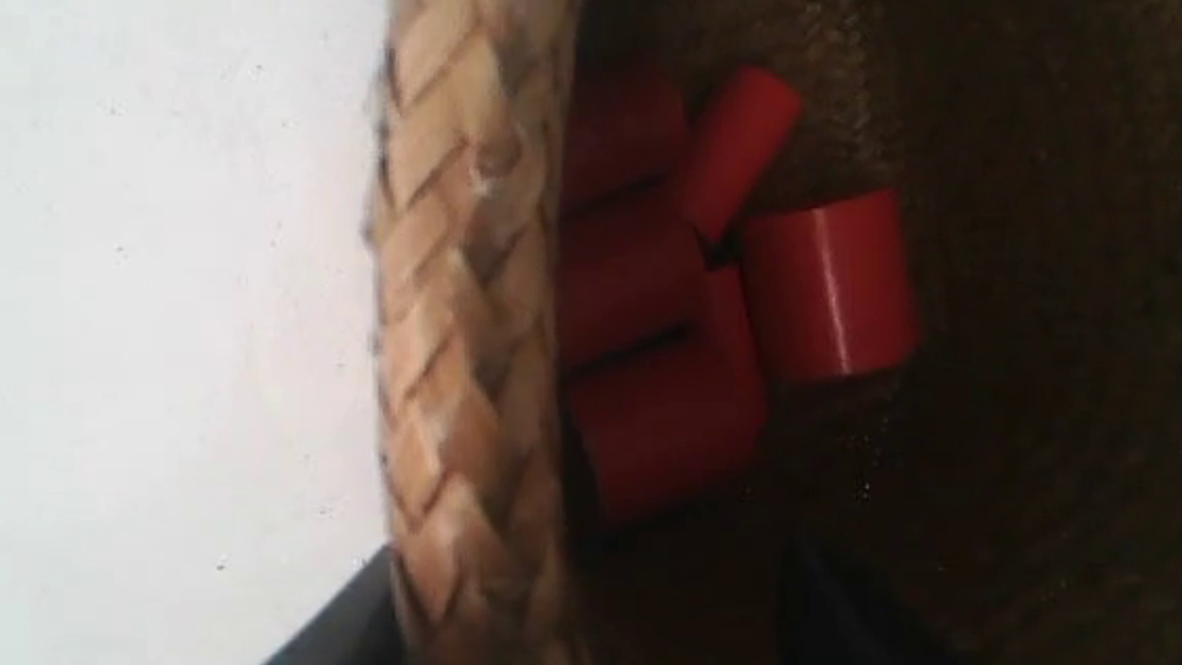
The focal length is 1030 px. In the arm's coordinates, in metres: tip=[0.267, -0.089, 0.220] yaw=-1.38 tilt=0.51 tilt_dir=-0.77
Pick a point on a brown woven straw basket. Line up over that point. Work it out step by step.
Brown woven straw basket: pixel (1037, 57)
Spot straight below the gripper: (314, 400)
Gap right in the picture ≈ 0.182 m
Gap up in the picture ≈ 0.097 m
Picture right, in the arm's axes = (cos(yaw), sin(yaw)) = (cos(-1.38), sin(-1.38)) = (0.190, -0.982)
Picture up, in the arm's axes = (-sin(yaw), cos(yaw)) = (0.982, 0.190)
Move = gap right × picture right + gap up × picture up = 0.182 × (0.190, -0.982) + 0.097 × (0.982, 0.190) = (0.130, -0.160) m
Target = tip + move = (0.267, -0.089) + (0.130, -0.160) = (0.397, -0.249) m
Distance to move = √(0.130² + (-0.160)²) = 0.206 m
Lined up before the move (within 0.02 m)? 0.206 ≥ 0.02, so no
